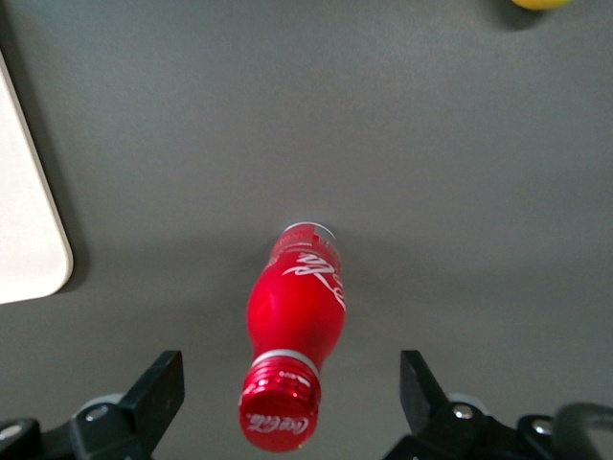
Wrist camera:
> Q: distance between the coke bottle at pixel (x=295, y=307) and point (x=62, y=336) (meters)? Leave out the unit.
0.272
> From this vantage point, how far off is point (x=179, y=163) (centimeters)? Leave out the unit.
28.2
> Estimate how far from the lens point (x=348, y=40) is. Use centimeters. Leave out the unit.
26.1
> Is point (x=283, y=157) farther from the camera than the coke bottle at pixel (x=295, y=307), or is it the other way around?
point (x=283, y=157)
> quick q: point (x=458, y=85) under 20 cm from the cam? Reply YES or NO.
NO
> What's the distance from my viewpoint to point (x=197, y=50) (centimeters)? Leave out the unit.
26.4
